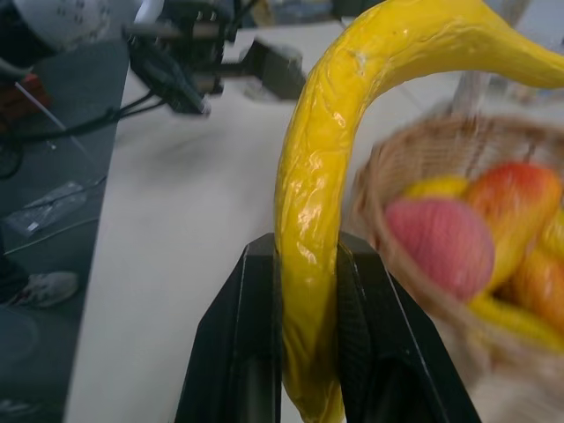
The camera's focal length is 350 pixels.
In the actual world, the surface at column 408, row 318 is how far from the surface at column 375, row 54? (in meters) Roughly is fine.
0.07 m

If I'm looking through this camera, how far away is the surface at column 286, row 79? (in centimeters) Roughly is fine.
23 cm

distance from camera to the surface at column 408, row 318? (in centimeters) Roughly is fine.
6 cm

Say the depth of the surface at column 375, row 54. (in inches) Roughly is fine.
4 in

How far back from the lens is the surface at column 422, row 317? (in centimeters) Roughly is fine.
6 cm

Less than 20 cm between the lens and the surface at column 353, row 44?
yes

